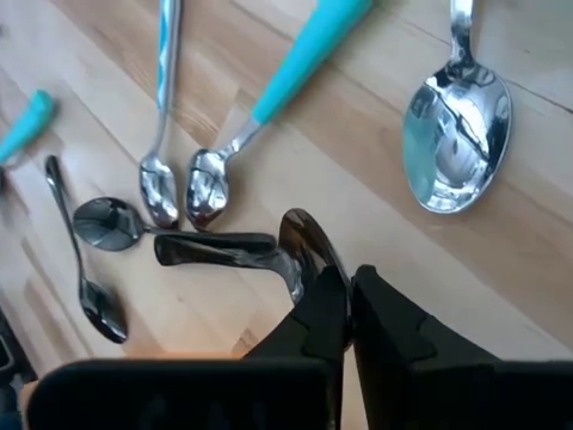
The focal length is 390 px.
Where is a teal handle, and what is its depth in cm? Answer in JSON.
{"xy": [288, 83], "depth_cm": 17.9}
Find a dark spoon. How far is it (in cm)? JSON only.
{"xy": [108, 222], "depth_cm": 26.5}
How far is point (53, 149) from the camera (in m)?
0.329
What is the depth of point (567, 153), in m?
0.131
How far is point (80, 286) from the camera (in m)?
0.301
